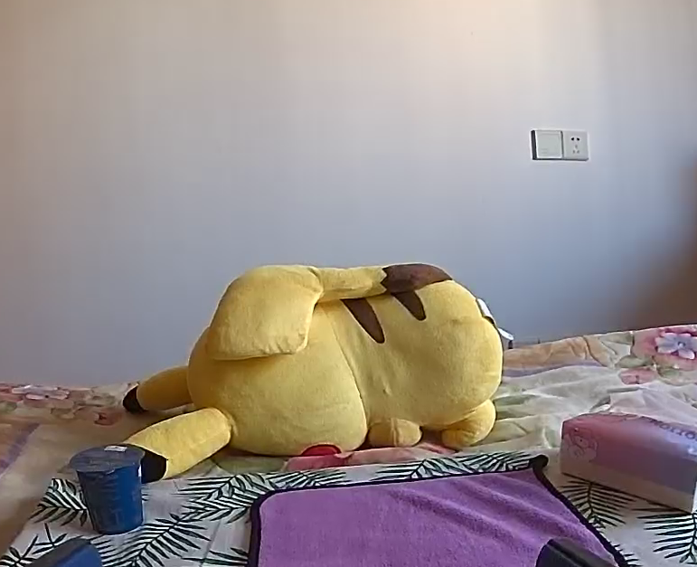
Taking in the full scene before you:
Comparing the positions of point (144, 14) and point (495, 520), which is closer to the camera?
point (495, 520)

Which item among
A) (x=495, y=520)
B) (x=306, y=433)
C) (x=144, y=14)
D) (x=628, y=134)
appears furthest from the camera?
(x=628, y=134)

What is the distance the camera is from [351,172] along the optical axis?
5.865ft

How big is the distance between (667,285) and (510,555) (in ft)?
5.418

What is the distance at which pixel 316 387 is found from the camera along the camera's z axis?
2.481 feet

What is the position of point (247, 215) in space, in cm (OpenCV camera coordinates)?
(-26.7, -18.4, 178.2)

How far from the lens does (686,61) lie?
5.927ft

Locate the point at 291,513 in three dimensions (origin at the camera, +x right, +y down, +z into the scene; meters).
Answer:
(-0.050, 0.203, 0.572)

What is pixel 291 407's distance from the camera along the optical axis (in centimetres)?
74.5

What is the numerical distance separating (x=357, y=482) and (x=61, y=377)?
4.656 feet

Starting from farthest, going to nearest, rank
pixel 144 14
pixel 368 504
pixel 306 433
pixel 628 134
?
pixel 628 134, pixel 144 14, pixel 306 433, pixel 368 504

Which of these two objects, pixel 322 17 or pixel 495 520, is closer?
pixel 495 520

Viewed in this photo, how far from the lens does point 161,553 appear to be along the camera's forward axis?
507 millimetres

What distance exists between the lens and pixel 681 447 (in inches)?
21.10

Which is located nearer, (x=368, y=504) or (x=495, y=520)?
(x=495, y=520)

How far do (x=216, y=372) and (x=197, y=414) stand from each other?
0.182ft

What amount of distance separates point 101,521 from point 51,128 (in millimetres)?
1458

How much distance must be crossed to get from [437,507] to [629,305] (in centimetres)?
152.7

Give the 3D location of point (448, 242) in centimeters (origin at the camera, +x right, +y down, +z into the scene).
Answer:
(27.3, -11.4, 183.0)

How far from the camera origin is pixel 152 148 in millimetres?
1736

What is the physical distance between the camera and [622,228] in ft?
6.082

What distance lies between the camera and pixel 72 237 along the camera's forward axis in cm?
174.6

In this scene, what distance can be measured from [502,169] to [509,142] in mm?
80
